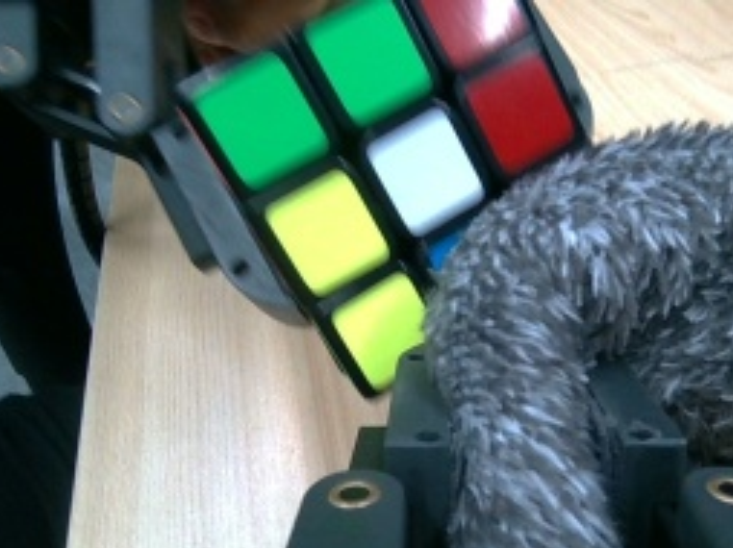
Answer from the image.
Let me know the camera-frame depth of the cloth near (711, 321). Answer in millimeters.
79 mm
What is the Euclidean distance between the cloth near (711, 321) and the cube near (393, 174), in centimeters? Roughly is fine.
7 cm
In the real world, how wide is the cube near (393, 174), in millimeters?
18 mm
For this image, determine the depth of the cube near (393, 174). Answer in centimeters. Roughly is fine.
12 cm
